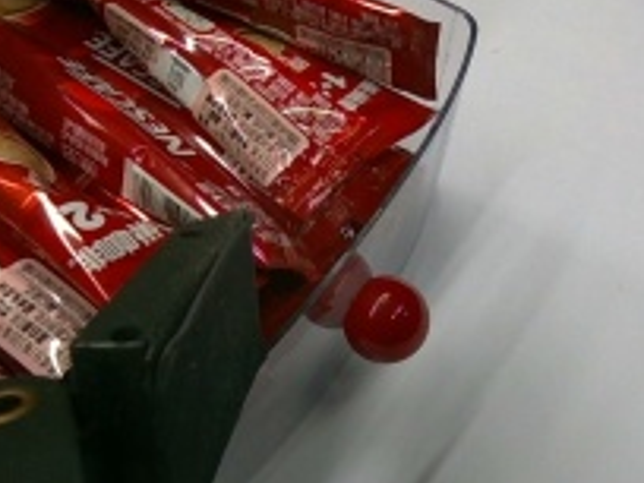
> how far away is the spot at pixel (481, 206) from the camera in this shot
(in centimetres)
19.1
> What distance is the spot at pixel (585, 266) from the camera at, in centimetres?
17.3
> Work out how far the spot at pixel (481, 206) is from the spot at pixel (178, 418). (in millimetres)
135
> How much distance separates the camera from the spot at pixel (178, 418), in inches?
2.9
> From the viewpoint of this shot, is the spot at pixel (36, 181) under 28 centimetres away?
yes
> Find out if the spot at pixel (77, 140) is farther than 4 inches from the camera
yes
